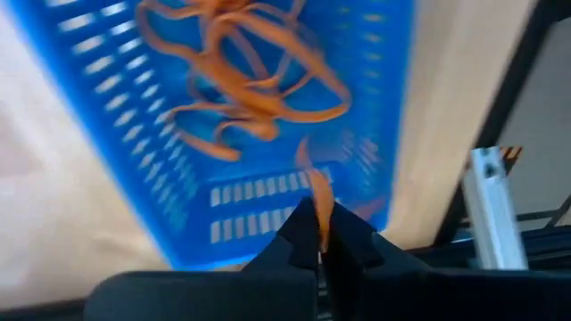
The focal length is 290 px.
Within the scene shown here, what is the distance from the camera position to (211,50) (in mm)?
130

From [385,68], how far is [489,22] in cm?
9.4

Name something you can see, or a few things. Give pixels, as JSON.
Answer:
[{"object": "orange band", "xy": [322, 217]}]

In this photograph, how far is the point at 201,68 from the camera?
0.441 feet

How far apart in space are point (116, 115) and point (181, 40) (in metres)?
0.048

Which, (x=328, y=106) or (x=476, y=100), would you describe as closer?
(x=328, y=106)

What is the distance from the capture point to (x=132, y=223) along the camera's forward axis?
20.1cm

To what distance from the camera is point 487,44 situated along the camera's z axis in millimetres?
160

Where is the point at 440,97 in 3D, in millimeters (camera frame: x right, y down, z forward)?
(94, -40, 177)

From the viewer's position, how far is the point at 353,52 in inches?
5.03

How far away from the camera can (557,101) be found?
19.0 cm

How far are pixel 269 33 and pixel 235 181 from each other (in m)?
0.090

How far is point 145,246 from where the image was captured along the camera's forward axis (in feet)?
0.710

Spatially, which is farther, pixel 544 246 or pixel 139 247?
pixel 544 246

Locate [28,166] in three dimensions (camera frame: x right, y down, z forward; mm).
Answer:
(-149, 2, 164)

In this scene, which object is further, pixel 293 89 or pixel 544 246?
pixel 544 246

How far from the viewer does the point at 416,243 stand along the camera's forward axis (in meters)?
0.266

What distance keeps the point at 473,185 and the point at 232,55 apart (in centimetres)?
19.0
